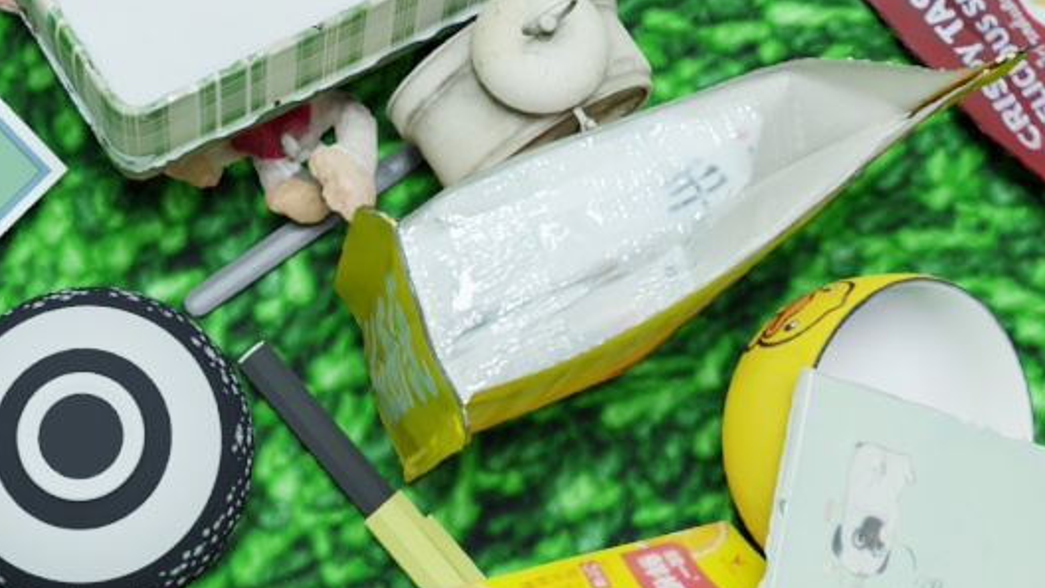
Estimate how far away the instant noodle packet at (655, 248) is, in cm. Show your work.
Opposite edges: (373, 398), (1021, 58)
Physical size ≈ 25.3 cm
Apparent size = sqrt((1021 - 373)^2 + (398 - 58)^2) = 732 px
Focal length ≈ 1820 px
Distance = focal length * physical size / apparent size = 1820 * 25.3 / 732 = 62.9 cm
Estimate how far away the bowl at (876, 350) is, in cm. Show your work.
Opposite edges: (721, 461), (1014, 346)
Physical size ≈ 11.2 cm
Apparent size = sqrt((1014 - 721)^2 + (461 - 346)^2) = 315 px
Distance = focal length * physical size / apparent size = 1820 * 11.2 / 315 = 64.7 cm
